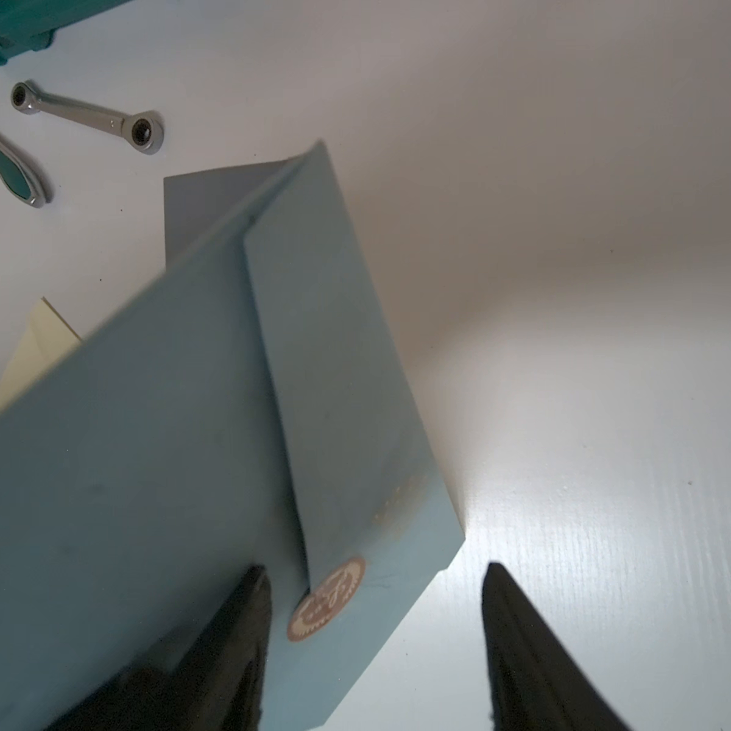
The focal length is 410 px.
(1) Camera's view: is rightward or leftward the way to push the blue envelope at [155, 474] so it ends up touching the round sticker at [326, 599]?
Solution: rightward
(2) If the blue envelope at [155, 474] were moved halfway toward the round sticker at [326, 599], would it then be left of the round sticker at [326, 599] in the camera's view?
Solution: yes
(3) Towing the blue envelope at [155, 474] and the round sticker at [326, 599] away from the lens together, is the round sticker at [326, 599] the trailing one?
Solution: no
(4) If a background remover erased everything farther away than the nearer of the round sticker at [326, 599] and the blue envelope at [155, 474], would the round sticker at [326, 599] survive?
Solution: no
